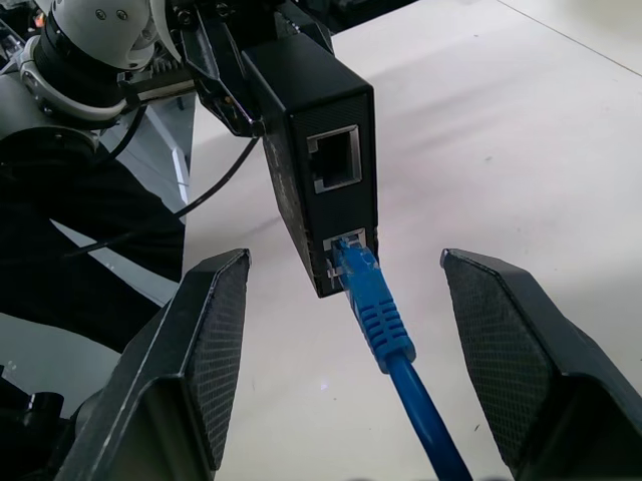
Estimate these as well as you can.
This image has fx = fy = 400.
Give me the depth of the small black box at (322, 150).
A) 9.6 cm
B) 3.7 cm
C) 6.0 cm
A)
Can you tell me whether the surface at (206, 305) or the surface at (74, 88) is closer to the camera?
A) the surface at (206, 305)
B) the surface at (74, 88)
A)
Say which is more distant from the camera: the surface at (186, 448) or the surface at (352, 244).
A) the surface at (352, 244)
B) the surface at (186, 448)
A)
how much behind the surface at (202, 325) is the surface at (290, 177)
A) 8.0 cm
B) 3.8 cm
B)
